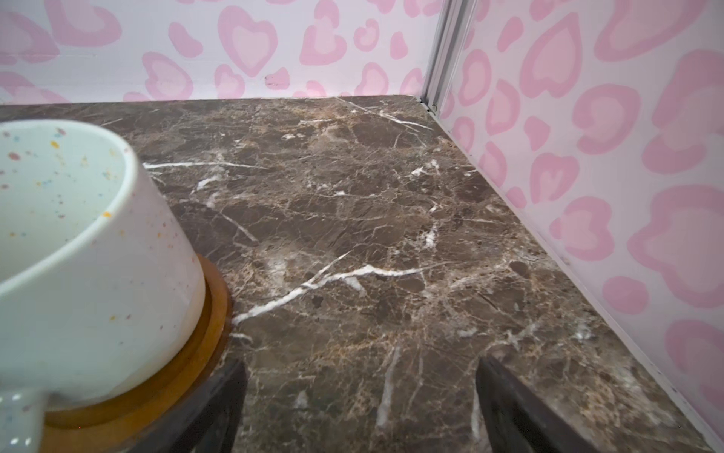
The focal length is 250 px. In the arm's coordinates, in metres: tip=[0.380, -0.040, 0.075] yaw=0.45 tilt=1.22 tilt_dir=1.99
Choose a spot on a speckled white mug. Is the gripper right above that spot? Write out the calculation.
Speckled white mug: pixel (104, 288)
Where the gripper would land: (349, 409)
Offset right in the picture ≈ -0.086 m
Offset up in the picture ≈ 0.017 m
Picture right, in the arm's axes = (cos(yaw), sin(yaw)) = (cos(0.45), sin(0.45)) = (0.900, 0.435)
Picture up, in the arm's axes = (-sin(yaw), cos(yaw)) = (-0.435, 0.900)
Move = offset right * picture right + offset up * picture up = -0.086 * (0.900, 0.435) + 0.017 * (-0.435, 0.900) = (-0.085, -0.022) m
Target = tip + move = (0.380, -0.040) + (-0.085, -0.022) = (0.295, -0.062) m
Length of the move = sqrt((-0.085)^2 + (-0.022)^2) = 0.088 m
Lined up (within 0.02 m)? 0.088 >= 0.02, so no
